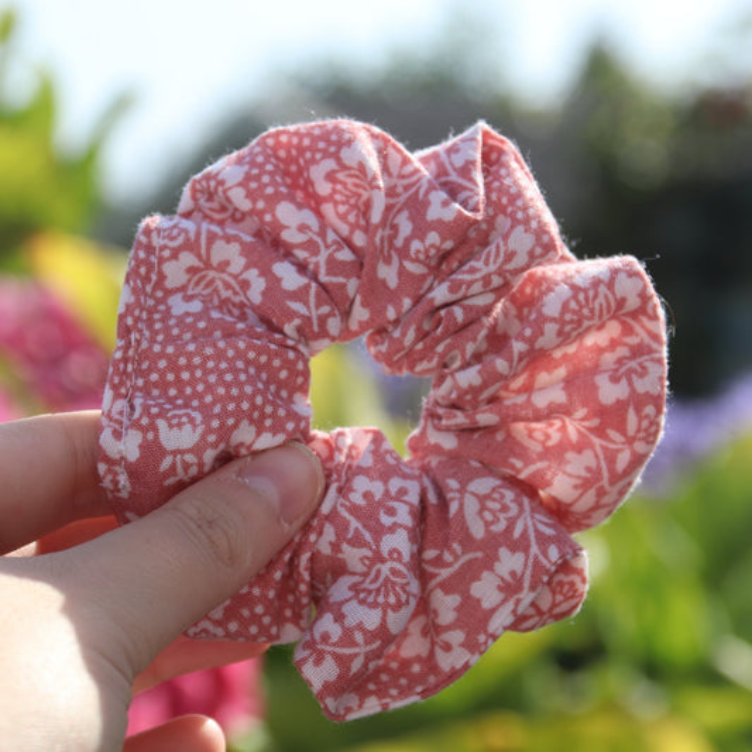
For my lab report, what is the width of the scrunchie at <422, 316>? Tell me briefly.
To fit around the scrunchie at <422, 316>, the fingers should spread 4.1 inches.
